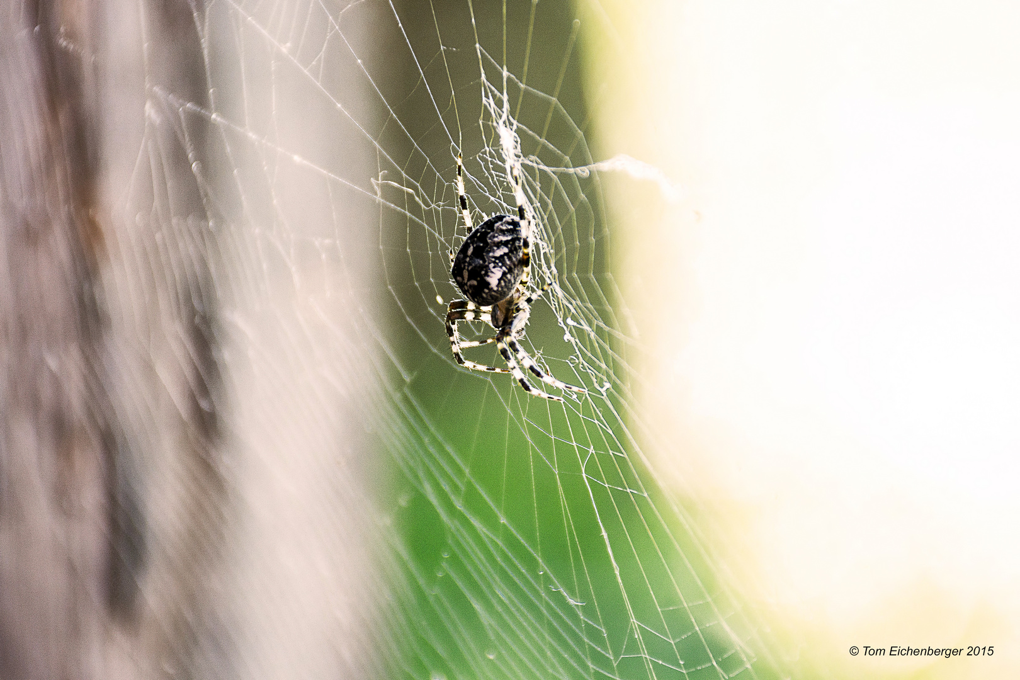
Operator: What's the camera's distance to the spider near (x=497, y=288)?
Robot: 8.1 centimeters
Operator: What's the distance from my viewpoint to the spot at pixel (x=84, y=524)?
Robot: 4.6 centimeters
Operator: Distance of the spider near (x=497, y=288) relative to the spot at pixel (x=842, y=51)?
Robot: 6.8 centimeters
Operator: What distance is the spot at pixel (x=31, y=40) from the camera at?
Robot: 4.3 centimeters
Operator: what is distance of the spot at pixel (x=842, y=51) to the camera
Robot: 10.3 centimeters
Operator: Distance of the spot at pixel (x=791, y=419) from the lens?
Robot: 11.4 centimeters
